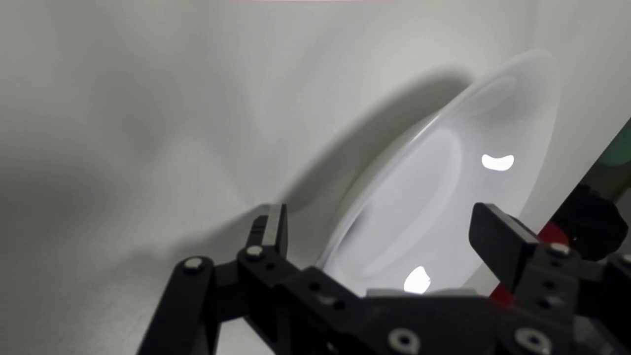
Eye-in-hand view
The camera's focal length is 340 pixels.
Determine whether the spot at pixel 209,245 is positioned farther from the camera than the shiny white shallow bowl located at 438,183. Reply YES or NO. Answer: NO
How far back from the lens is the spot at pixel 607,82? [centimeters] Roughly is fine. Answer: Around 35 centimeters
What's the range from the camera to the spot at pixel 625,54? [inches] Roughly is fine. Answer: Around 13 inches
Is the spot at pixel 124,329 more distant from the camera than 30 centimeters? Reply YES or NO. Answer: NO
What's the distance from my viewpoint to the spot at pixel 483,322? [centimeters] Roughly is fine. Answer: Around 8 centimeters
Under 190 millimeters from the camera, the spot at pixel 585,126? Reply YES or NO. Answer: NO
